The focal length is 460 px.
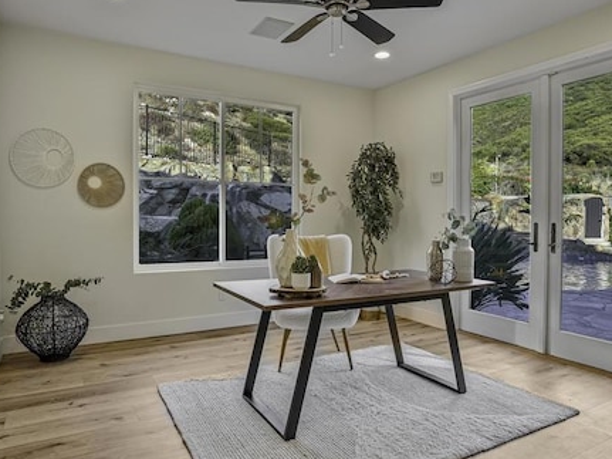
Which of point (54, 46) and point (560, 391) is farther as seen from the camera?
point (54, 46)

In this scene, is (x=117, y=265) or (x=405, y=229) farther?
(x=405, y=229)

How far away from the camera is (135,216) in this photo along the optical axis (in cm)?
404

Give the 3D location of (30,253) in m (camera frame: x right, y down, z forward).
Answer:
(-2.18, 0.19, 3.59)

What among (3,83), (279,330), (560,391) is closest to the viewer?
(560,391)

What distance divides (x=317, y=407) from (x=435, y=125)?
3.07 m

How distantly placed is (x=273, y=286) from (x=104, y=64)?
2671 millimetres

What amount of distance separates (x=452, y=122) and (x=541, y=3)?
1362mm

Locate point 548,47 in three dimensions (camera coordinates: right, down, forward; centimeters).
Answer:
(188, -141, 352)

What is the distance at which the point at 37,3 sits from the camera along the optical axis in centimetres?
314

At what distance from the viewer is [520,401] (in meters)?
2.71

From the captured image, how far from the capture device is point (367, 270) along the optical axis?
4.88 metres

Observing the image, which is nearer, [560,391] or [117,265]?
[560,391]

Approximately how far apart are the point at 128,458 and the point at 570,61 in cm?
381

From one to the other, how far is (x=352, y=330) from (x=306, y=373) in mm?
2175

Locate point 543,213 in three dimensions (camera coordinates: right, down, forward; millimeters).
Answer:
(1887, -126, 3662)

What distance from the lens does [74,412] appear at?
254 centimetres

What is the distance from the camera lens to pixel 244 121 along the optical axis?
15.1 feet

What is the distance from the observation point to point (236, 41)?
381 cm

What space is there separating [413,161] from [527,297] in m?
1.76

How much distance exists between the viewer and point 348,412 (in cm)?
253

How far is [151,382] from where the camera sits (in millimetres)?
3006

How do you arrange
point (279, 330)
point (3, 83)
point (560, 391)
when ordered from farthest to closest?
point (279, 330) > point (3, 83) > point (560, 391)
